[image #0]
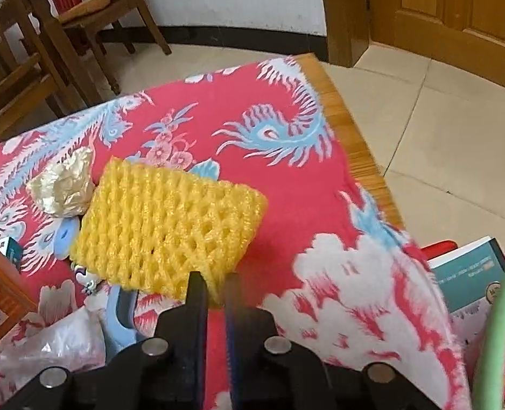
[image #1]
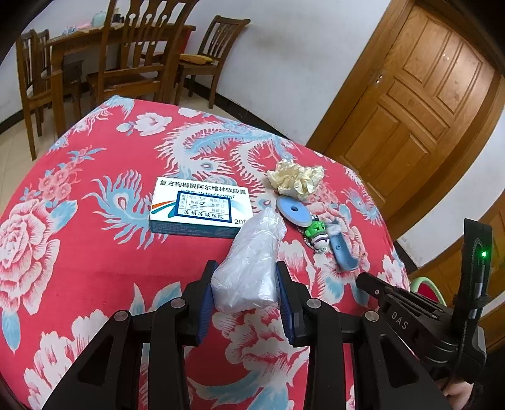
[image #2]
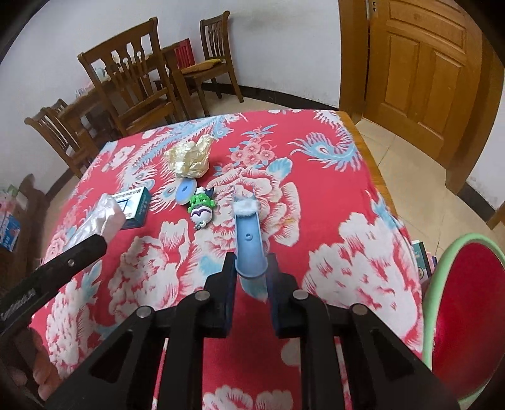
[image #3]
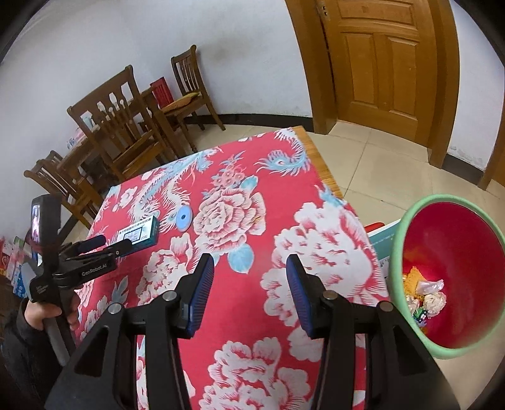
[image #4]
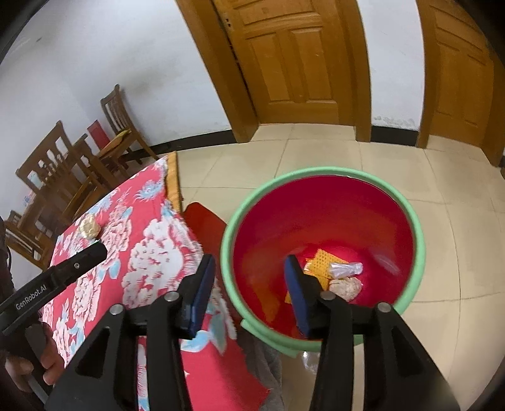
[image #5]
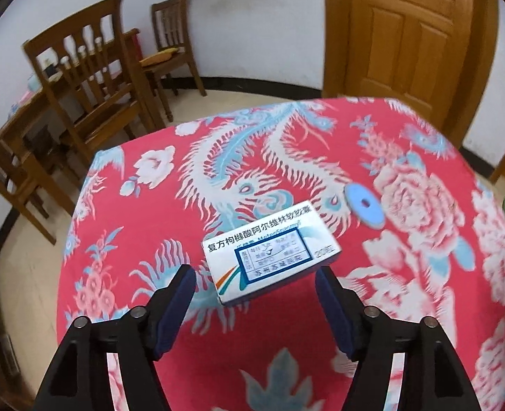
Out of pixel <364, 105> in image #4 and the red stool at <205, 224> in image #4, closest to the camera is the red stool at <205, 224> in image #4.
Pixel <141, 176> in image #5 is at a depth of 24 cm.
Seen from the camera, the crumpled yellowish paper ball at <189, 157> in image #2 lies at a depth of 19 cm.
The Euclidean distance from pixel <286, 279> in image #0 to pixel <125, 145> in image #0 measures 20 cm.
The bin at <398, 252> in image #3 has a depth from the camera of 18 cm.
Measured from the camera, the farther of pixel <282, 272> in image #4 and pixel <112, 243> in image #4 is pixel <282, 272> in image #4.
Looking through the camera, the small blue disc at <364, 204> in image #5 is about 18 cm away.
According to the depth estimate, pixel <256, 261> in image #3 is 22 cm from the camera.
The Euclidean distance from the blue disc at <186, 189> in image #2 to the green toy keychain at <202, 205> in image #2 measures 4 cm.
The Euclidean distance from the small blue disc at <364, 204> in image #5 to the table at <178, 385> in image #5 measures 21 cm.
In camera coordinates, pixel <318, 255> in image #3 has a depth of 20 cm.
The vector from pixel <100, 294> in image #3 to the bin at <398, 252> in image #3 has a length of 46 cm.
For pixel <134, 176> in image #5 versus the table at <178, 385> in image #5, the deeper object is pixel <134, 176> in image #5.
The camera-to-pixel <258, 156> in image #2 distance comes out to 24 cm.
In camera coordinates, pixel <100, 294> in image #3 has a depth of 24 cm.
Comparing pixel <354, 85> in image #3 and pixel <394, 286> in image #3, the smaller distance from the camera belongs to pixel <394, 286> in image #3.
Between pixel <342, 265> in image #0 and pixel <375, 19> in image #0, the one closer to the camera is pixel <342, 265> in image #0.
